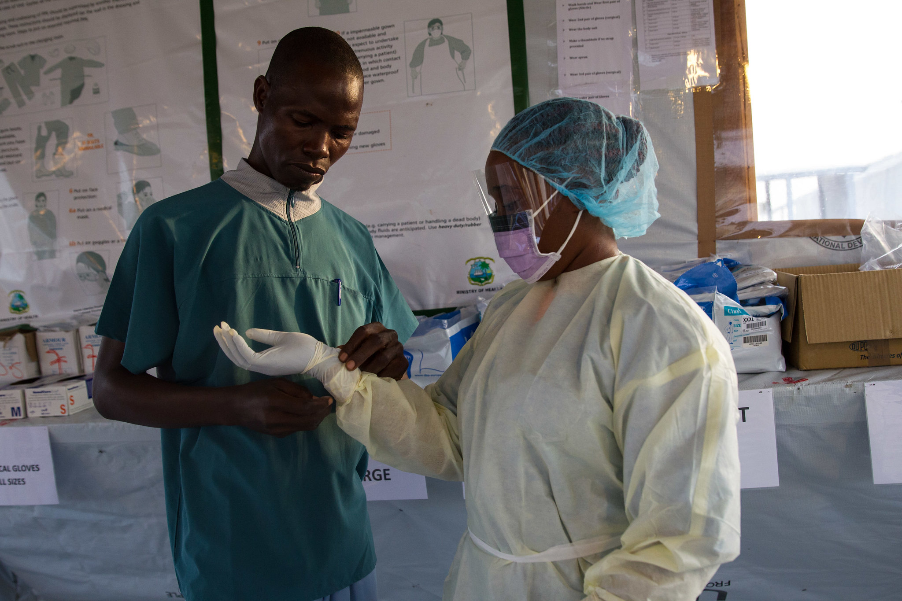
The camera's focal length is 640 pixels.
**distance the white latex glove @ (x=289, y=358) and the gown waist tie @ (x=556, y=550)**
0.438 m

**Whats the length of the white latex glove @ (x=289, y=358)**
0.216 m

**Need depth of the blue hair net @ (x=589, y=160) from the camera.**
0.865 m

